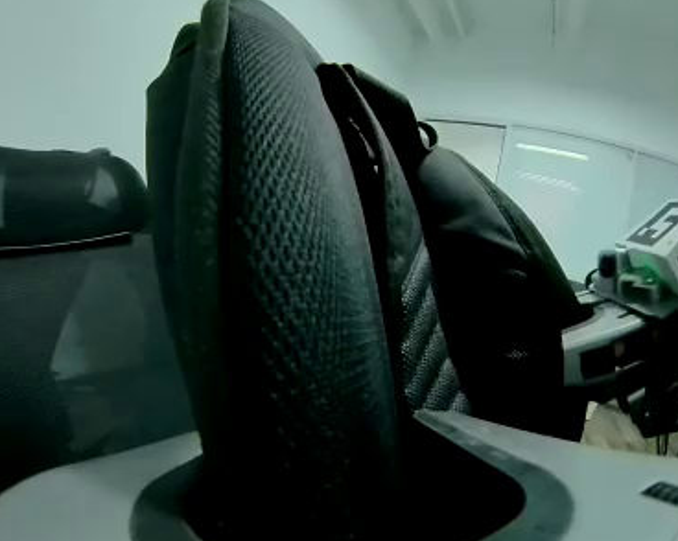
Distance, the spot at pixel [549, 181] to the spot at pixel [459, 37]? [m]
2.18 m.

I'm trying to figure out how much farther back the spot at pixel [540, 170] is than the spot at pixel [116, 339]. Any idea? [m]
2.20 m.

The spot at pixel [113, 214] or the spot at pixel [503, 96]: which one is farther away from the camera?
The spot at pixel [503, 96].

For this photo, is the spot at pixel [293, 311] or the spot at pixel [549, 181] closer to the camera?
The spot at pixel [293, 311].

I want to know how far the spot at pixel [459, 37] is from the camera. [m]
2.80 m.

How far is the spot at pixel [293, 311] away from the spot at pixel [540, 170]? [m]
3.52 m.

